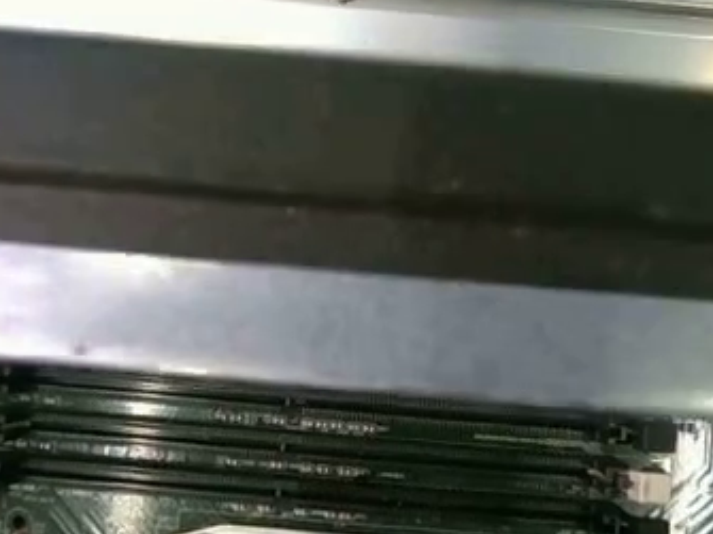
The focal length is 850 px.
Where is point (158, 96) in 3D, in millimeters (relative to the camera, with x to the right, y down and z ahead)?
(-11, -9, 47)

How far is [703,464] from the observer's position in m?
0.191

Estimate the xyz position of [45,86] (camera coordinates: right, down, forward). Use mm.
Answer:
(-17, -10, 47)

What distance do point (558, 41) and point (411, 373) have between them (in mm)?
191

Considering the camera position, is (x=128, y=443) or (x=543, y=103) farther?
(x=128, y=443)

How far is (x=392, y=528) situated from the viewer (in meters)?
0.191

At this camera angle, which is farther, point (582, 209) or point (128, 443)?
point (128, 443)

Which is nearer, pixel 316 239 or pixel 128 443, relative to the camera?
pixel 316 239

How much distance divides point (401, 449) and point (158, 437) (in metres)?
0.055

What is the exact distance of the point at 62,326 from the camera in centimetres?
4.8

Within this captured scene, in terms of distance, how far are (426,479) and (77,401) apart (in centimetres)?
8.1

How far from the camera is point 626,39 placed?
0.219 metres

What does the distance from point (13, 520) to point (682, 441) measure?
154 millimetres

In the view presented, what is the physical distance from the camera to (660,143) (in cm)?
4.6

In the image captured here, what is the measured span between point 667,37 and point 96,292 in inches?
8.12

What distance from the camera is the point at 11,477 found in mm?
193

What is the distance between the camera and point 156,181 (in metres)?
0.047

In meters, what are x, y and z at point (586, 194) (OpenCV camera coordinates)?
(0.013, -0.004, 0.046)

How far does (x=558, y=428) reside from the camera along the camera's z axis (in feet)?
0.625

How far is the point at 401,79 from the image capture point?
0.047 m
